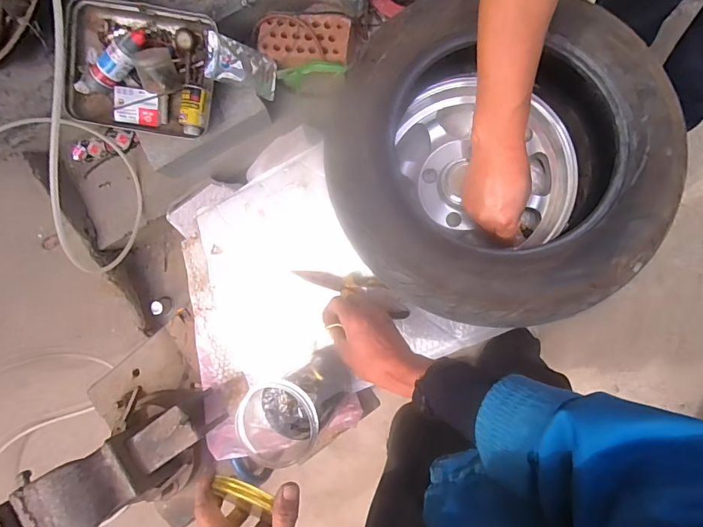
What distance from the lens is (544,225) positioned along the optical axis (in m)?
0.554

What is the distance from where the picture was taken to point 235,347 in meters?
0.687

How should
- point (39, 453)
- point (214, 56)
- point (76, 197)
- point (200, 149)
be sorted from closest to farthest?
point (214, 56), point (200, 149), point (76, 197), point (39, 453)

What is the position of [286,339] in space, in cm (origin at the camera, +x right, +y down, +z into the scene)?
(-10.4, 12.2, 67.9)

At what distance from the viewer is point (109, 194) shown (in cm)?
122.8

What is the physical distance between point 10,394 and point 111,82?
97.5 centimetres

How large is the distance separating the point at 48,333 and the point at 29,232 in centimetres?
28.4

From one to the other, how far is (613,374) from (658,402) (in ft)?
0.502

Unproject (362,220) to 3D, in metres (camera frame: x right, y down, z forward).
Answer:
(0.013, -0.048, 0.474)

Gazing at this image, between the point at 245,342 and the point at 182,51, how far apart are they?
2.515ft

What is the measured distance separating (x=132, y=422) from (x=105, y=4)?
957 mm

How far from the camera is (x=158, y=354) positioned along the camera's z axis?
0.737 metres

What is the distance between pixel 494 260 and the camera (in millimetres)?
453

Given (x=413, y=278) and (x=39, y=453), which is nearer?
(x=413, y=278)

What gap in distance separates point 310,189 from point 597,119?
405 millimetres

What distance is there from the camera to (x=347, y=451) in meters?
1.445

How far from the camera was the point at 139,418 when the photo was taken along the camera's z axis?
0.669m

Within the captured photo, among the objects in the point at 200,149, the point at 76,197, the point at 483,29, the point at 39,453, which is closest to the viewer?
the point at 483,29

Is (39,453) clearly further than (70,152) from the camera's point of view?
Yes

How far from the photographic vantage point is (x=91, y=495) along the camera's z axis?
21.81 inches

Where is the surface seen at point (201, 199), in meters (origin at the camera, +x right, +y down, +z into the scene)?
(-0.391, -0.167, 1.105)

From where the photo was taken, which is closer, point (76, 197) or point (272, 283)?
point (272, 283)

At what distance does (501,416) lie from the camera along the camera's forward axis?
38.3 cm
